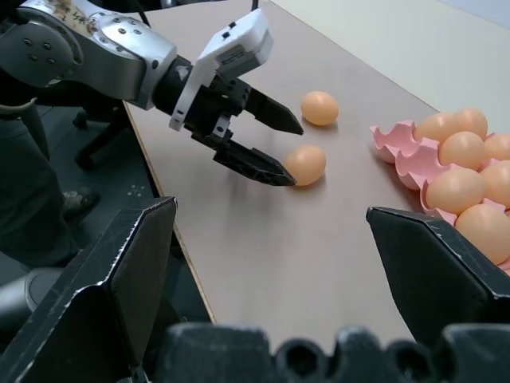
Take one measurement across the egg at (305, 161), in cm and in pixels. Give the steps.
True size ≈ 3.7 cm
Edges: (297, 148), (317, 180)
Size in pixels = √((317 - 297)² + (180 - 148)²) = 38 px
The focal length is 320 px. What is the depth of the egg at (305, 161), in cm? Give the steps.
Distance = focal length · true size / size in pixels = 320 · 3.7 / 38 = 31.2 cm
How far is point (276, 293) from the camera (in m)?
0.245
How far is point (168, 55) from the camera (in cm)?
25.1
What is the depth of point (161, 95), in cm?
26.0
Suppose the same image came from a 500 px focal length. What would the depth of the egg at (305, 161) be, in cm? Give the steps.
Distance = focal length · true size / size in pixels = 500 · 3.7 / 38 = 48.7 cm
